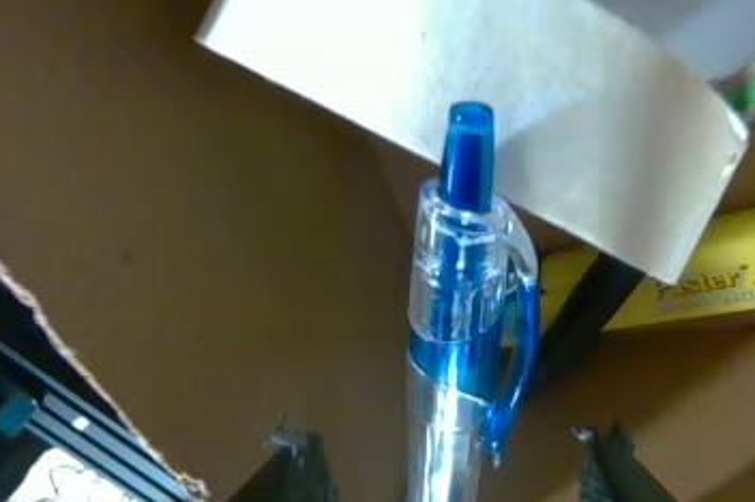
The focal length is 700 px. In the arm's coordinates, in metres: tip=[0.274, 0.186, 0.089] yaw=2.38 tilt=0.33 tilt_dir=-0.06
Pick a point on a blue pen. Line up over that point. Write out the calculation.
Blue pen: pixel (472, 284)
Going straight down, the gripper lands at: (459, 446)
Gap right in the image ≈ 0.000 m
Gap up in the image ≈ 0.025 m
Image right, in the arm's axes = (cos(yaw), sin(yaw)) = (cos(2.38), sin(2.38)) = (-0.724, 0.690)
Image up, in the arm's axes = (-sin(yaw), cos(yaw)) = (-0.690, -0.724)
Move = gap right × image right + gap up × image up = 0.000 × (-0.724, 0.690) + 0.025 × (-0.690, -0.724) = (-0.017, -0.018) m
New position = tip + move = (0.274, 0.186) + (-0.017, -0.018) = (0.257, 0.168) m
Length of the move = √((-0.017)² + (-0.018)²) = 0.025 m
Lined up to begin with (within 0.02 m)? 0.025 ≥ 0.02, so no
